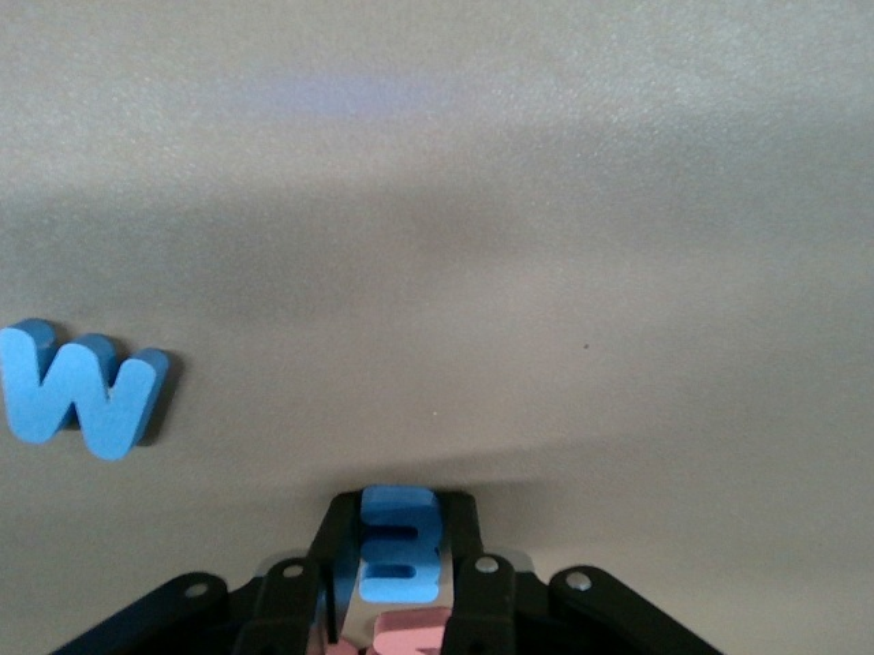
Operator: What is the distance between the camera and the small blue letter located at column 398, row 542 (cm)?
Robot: 14.7 cm
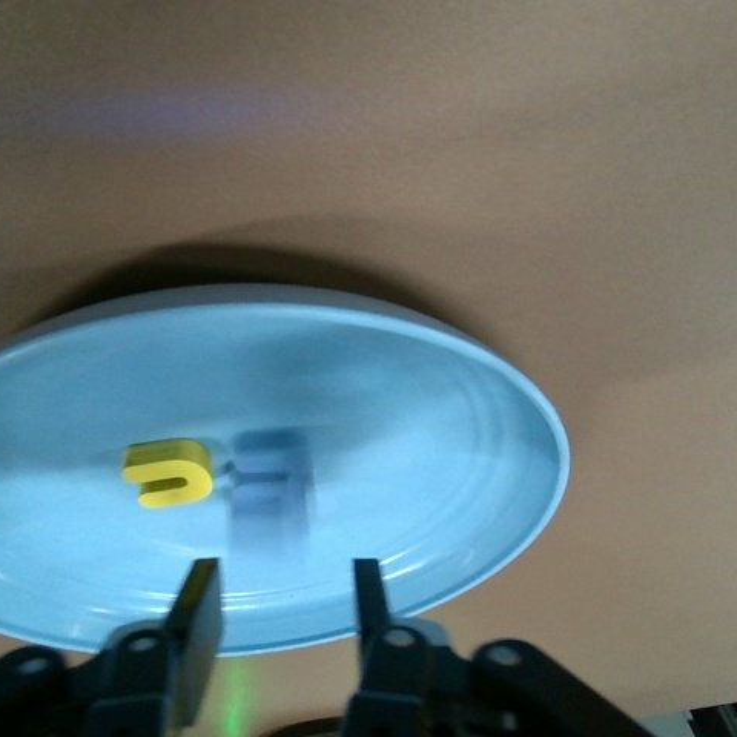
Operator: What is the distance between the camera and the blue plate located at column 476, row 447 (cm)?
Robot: 19.1 cm
